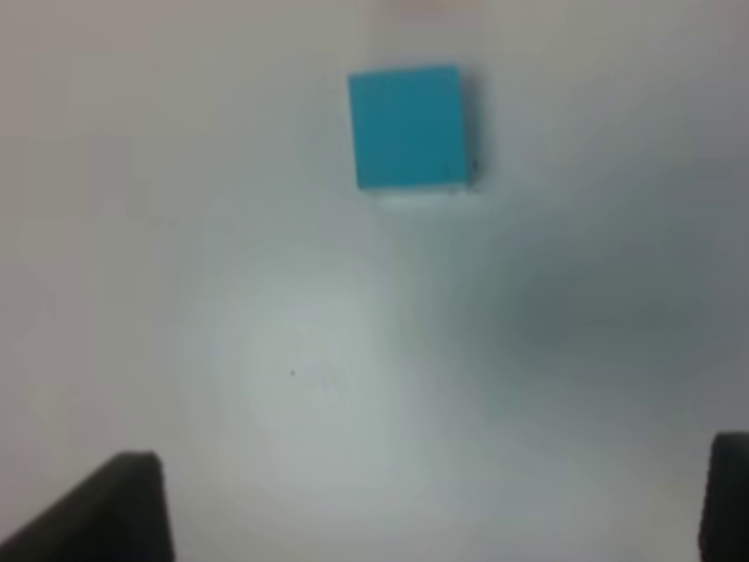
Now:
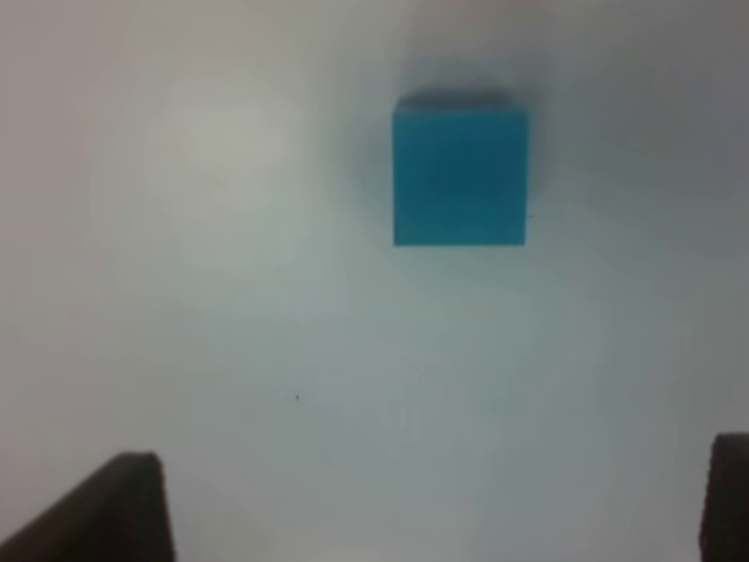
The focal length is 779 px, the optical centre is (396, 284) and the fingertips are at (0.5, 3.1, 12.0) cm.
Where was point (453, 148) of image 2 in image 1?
[399, 101]
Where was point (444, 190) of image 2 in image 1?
[394, 137]
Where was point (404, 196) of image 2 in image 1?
[361, 145]
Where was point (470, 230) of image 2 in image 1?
[418, 170]
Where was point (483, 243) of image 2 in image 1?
[430, 181]
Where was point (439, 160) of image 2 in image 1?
[388, 112]
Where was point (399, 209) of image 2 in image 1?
[358, 157]
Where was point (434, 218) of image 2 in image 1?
[387, 163]
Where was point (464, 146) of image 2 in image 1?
[408, 99]
